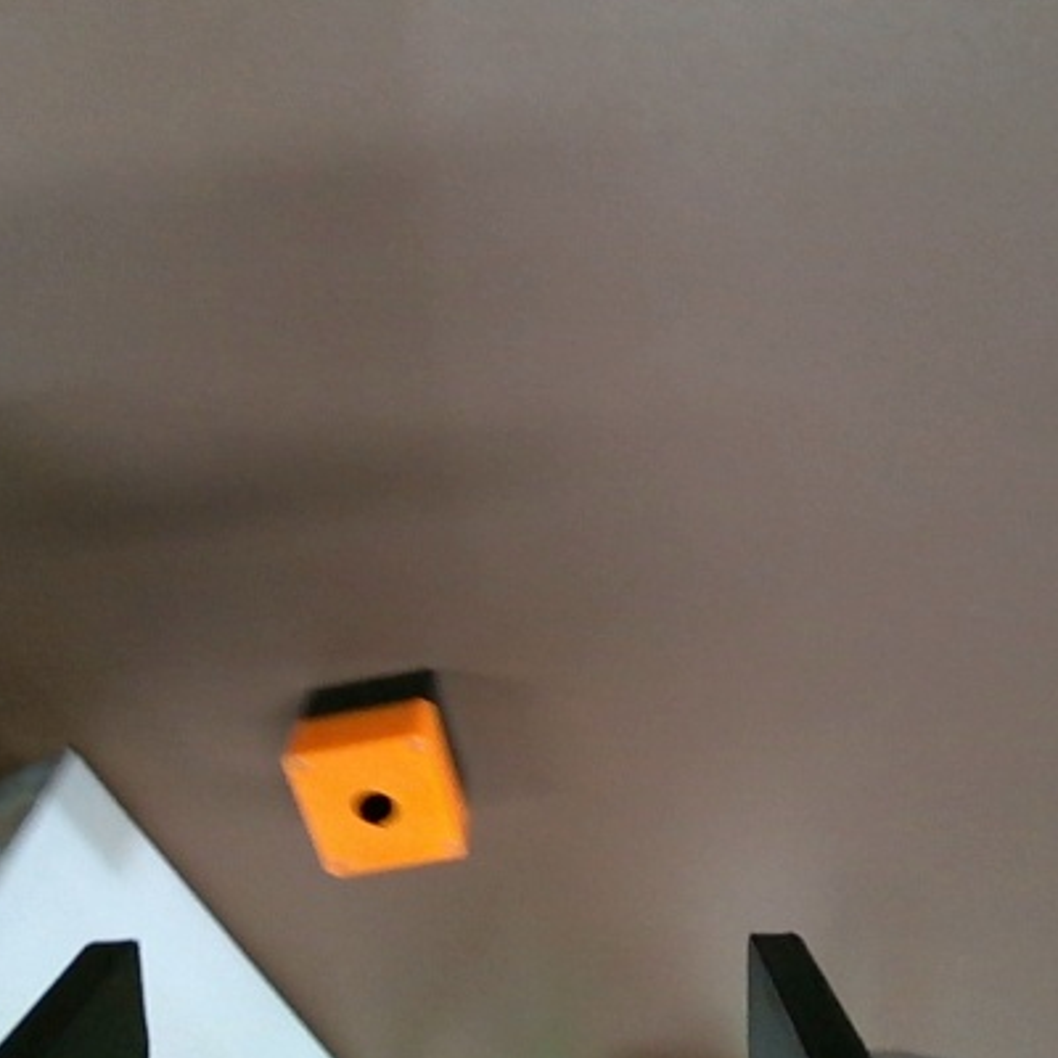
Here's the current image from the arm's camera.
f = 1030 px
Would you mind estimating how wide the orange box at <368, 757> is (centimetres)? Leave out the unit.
8.1

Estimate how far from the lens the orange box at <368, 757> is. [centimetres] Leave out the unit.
50.1

